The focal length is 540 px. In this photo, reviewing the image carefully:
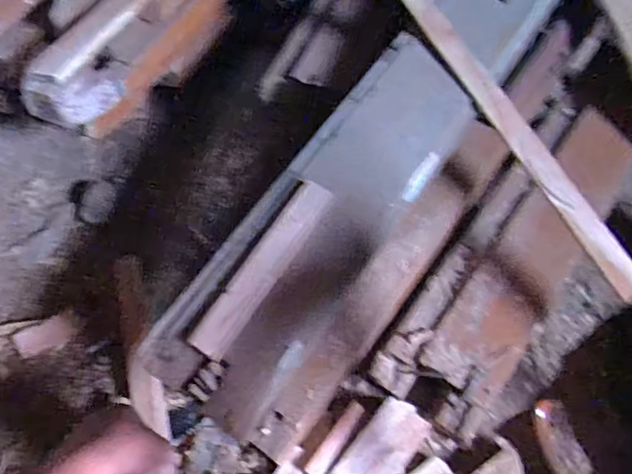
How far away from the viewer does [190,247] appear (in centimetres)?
76.4

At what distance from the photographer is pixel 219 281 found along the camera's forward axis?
0.546 metres

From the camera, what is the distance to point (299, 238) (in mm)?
553

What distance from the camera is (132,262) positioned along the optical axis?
735 millimetres

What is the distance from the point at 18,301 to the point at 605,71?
84.8 centimetres

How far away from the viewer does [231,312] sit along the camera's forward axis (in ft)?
1.713

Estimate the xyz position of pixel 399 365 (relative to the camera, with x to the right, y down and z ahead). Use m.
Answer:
(0.100, 0.154, 0.647)

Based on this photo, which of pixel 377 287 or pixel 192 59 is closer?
pixel 377 287

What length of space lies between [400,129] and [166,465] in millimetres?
463

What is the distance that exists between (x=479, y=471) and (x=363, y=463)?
5.09 inches

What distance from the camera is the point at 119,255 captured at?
2.423 feet

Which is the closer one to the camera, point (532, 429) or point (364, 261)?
point (532, 429)

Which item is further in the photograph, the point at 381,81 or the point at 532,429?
the point at 381,81

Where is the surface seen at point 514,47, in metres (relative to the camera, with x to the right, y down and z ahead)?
(0.250, -0.239, 0.688)

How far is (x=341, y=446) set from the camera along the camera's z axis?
1.959 feet

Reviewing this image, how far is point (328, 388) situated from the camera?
1.992ft

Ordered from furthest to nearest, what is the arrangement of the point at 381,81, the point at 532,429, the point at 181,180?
the point at 181,180 → the point at 381,81 → the point at 532,429

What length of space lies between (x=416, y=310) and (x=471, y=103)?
0.259 m

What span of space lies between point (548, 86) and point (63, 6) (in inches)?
26.28

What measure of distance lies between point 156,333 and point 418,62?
0.446 meters

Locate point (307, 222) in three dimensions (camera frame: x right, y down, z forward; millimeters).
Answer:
(-9, -15, 560)

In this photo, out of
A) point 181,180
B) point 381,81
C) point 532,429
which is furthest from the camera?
point 181,180

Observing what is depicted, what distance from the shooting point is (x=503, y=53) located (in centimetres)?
67.9
